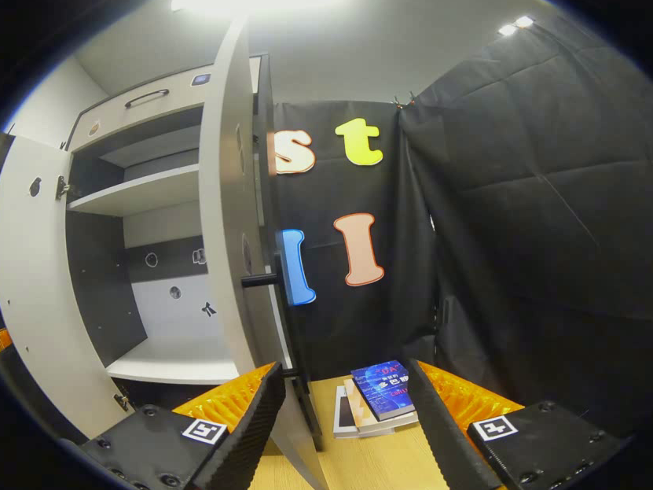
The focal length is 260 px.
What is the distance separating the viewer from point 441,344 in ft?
2.891

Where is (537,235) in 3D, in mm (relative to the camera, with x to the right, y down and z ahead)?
(553, -40, 496)

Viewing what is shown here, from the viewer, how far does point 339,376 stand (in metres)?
0.899

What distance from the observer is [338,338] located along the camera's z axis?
91.1 centimetres

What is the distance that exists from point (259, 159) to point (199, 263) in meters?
0.396

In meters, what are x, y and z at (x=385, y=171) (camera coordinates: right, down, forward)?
(0.245, -0.360, 1.016)

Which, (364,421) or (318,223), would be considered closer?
(364,421)

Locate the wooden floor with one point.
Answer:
(367, 474)

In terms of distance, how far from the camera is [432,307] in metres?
0.940

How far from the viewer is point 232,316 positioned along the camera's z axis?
0.487 ft

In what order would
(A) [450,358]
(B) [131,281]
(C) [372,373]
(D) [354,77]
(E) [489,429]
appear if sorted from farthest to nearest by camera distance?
(D) [354,77] → (A) [450,358] → (C) [372,373] → (B) [131,281] → (E) [489,429]

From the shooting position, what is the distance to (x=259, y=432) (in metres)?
0.081

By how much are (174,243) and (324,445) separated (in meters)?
0.736

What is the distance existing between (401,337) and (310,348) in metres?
0.381

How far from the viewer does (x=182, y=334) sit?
59.1 centimetres

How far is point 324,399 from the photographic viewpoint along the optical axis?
67.3 centimetres

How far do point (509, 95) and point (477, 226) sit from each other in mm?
510

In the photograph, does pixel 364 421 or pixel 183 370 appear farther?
pixel 364 421
